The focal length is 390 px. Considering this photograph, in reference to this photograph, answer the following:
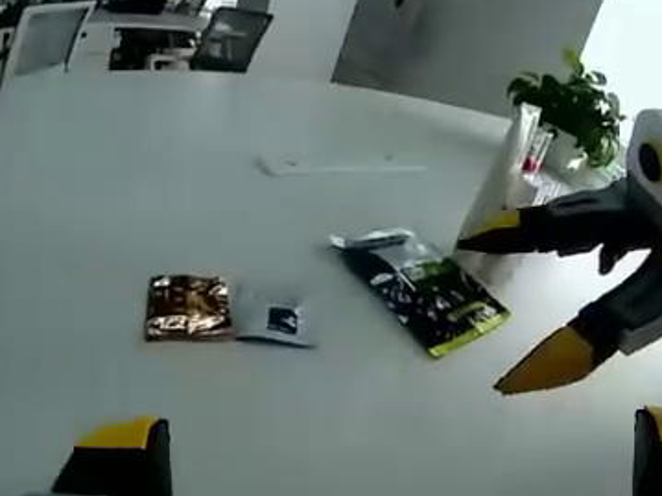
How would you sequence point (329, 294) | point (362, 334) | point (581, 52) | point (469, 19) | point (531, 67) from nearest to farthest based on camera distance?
point (362, 334) → point (329, 294) → point (581, 52) → point (531, 67) → point (469, 19)

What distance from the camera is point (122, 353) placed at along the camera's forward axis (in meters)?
0.223

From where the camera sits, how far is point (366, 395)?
9.61 inches

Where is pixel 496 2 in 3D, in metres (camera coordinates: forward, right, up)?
(2.335, 1.179, 1.891)

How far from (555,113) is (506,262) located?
0.795 m

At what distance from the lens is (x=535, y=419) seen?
0.244 meters

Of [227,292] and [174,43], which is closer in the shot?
[227,292]

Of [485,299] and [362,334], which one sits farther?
[485,299]

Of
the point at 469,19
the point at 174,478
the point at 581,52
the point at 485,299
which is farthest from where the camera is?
the point at 469,19

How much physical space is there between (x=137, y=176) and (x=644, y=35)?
2794mm

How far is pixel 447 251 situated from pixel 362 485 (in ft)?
0.976

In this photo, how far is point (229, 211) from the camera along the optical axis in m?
0.392

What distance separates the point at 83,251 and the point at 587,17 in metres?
2.890

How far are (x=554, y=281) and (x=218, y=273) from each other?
0.389 m

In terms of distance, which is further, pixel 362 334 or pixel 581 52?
pixel 581 52

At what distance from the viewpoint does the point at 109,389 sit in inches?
7.82

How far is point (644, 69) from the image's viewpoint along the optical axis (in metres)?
1.661

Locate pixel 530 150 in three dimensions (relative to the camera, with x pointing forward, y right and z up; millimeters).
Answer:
(366, 210, 106)

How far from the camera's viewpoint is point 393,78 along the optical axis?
3.249 meters

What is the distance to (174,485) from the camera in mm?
164

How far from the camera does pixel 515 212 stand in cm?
23.9

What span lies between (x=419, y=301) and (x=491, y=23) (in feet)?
9.643

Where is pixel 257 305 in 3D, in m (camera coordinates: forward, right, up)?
(0.292, -0.057, -0.043)
